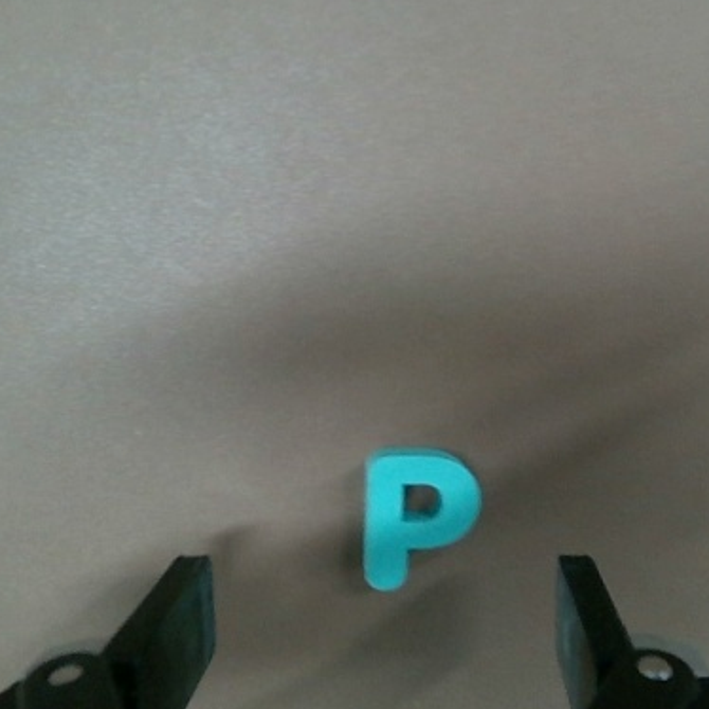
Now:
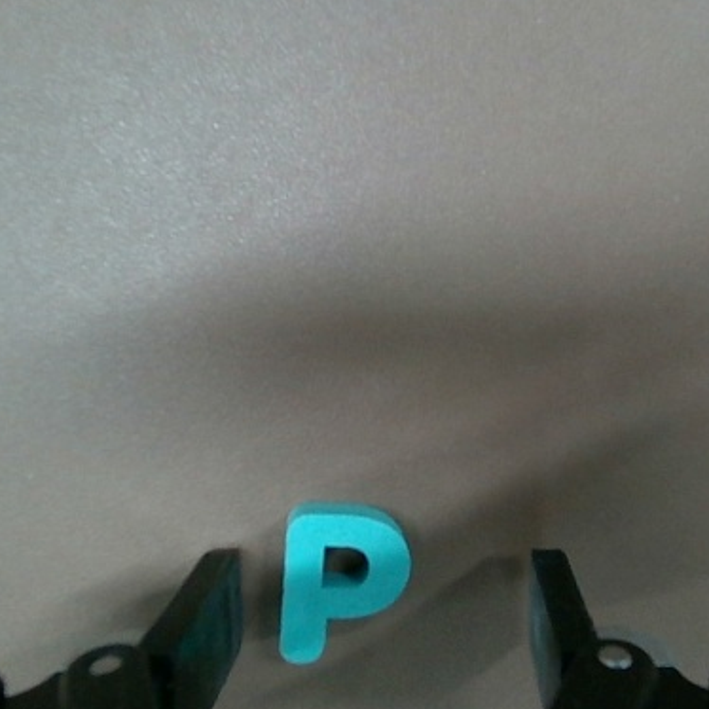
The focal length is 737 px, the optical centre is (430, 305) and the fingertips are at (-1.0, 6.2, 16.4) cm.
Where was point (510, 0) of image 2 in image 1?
out of view
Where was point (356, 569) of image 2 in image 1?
[432, 504]
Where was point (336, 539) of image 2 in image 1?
[413, 477]
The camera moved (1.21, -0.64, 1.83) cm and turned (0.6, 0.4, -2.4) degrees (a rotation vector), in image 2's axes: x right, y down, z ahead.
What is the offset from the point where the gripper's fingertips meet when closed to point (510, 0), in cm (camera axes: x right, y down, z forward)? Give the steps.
Match in image 1: out of view, so can't triangulate
Depth by eye: about 15.1 cm
Right of the camera = (x - centre x) * depth / focal length = (510 - 430) * 15.1 / 737 = 1.6 cm
Down from the camera = (y - centre y) * depth / focal length = (0 - 305) * 15.1 / 737 = -6.2 cm
From the fingertips = (right, down, depth) - fingertips = (1.6, -6.2, 15.1) - (-1.0, 6.2, 16.4) = (2.6, -12.4, -1.3) cm
Would the fingertips close on that exact spot? no
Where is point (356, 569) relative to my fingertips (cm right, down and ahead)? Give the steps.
Match in image 1: (432, 504)
Lens distortion: small
Without the rotation = (432, 504) rotated by (-0.6, -0.4, 2.4) degrees = (418, 512)
Shift in x = 418 - 356 = 62 px
Pixels from centre = 418 - 430 = -12 px
Depth = (focal length * move right - pixels from centre * move ahead) / shift = (737 * 1.21 - (-12) * 1.83) / 62 = (891.77 - (-21.96)) / 62 = 913.73 / 62 = 14.7 cm
Right of the camera = (x - centre x) * depth / focal length = (356 - 430) * 14.7 / 737 = -1.5 cm
Down from the camera = (y - centre y) * depth / focal length = (569 - 305) * 14.7 / 737 = 5.3 cm
From the fingertips = (right, down, depth) - fingertips = (-1.5, 5.3, 14.7) - (-1.0, 6.2, 16.4) = (-0.5, -0.9, -1.7) cm
Would the fingertips close on that exact spot? maybe
